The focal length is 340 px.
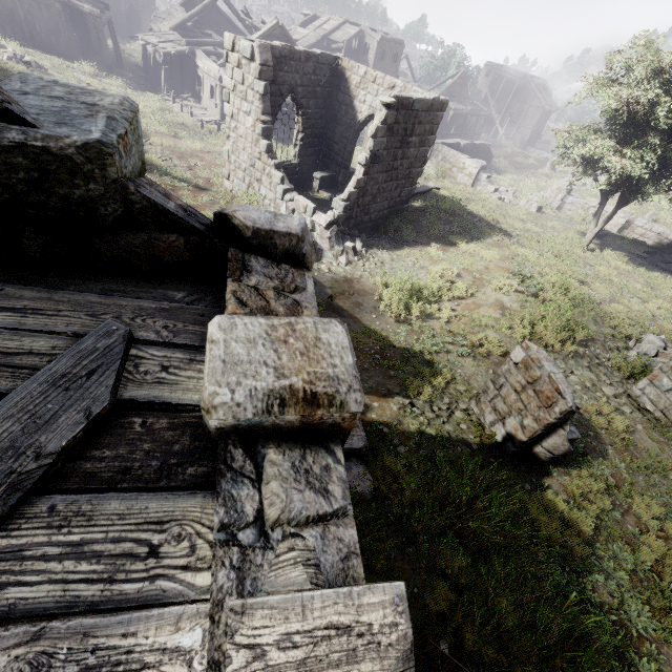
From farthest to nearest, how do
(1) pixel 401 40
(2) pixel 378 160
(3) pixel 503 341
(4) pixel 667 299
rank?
(1) pixel 401 40, (4) pixel 667 299, (2) pixel 378 160, (3) pixel 503 341

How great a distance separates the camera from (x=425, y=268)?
41.0 feet

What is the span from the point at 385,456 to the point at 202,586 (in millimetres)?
4596

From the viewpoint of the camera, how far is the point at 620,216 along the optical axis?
2484 cm

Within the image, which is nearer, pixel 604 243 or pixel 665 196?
pixel 665 196

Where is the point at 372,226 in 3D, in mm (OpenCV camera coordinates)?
(1589, -4812, 14734)

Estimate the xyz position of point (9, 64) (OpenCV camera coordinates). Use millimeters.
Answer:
(-16753, -13947, 17266)

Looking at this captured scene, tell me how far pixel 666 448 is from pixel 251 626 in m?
9.39

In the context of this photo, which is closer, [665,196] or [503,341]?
[503,341]

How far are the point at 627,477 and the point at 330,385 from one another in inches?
293

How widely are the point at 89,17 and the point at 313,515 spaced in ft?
143

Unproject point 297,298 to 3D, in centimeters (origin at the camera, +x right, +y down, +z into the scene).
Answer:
(-27, -26, 235)

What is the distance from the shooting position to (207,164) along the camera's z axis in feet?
56.7

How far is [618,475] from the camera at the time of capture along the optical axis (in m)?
6.21

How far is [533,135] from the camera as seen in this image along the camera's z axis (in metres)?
57.5

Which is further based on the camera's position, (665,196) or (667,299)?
(667,299)

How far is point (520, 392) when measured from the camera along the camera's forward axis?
594 centimetres

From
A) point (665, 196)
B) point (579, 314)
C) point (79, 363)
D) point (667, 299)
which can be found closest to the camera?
point (79, 363)

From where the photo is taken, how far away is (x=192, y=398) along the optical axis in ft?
5.62

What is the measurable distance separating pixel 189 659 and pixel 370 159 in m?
13.0

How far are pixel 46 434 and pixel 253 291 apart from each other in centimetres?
124

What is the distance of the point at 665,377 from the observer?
7.72 m

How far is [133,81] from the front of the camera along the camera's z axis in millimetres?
27266
